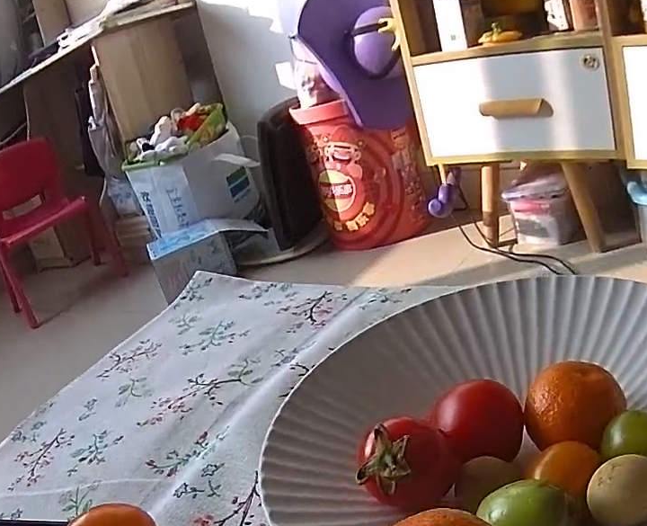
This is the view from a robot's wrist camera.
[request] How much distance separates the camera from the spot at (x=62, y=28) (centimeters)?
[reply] Somewhere near 225.4 cm.
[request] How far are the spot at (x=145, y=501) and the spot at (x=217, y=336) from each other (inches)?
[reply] Around 6.7 in, point to point.
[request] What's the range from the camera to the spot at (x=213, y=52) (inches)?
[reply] Depth: 71.8 in.
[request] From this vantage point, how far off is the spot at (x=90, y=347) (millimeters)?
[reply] I'd estimate 1474 mm.
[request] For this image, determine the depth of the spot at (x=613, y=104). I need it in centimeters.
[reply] Maybe 99.9 cm.
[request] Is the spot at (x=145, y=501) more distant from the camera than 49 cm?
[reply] nope
